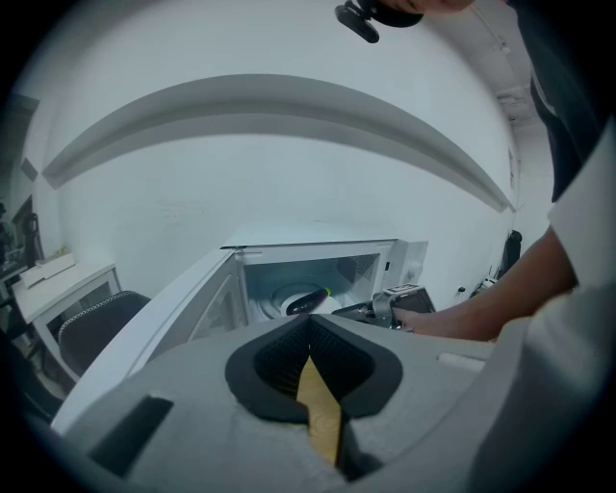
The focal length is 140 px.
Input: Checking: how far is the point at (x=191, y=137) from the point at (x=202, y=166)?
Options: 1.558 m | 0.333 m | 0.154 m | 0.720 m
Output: 0.154 m
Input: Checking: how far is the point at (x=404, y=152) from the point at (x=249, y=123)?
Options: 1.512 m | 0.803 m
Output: 0.803 m
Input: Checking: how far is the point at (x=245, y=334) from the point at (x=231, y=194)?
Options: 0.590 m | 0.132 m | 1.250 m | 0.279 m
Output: 0.590 m
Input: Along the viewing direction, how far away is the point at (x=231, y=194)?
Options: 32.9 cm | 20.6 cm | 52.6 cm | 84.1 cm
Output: 52.6 cm
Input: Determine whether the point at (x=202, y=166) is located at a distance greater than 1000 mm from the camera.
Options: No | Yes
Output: No
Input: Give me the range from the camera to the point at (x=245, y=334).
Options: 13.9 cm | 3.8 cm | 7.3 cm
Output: 7.3 cm
